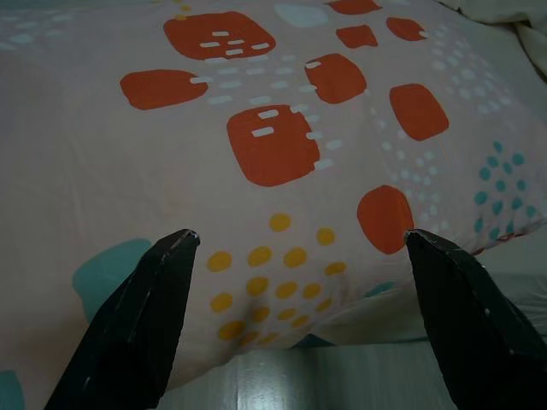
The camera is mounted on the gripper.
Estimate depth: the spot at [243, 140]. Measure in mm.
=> 253 mm, roughly.
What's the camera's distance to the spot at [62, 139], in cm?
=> I'd say 22.6 cm.
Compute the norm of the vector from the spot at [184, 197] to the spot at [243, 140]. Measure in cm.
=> About 6.1 cm, straight-line.
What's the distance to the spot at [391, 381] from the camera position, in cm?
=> Depth: 77.1 cm.
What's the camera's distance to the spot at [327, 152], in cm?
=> Roughly 27.5 cm from the viewpoint.
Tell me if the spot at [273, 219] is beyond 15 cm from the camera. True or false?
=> true
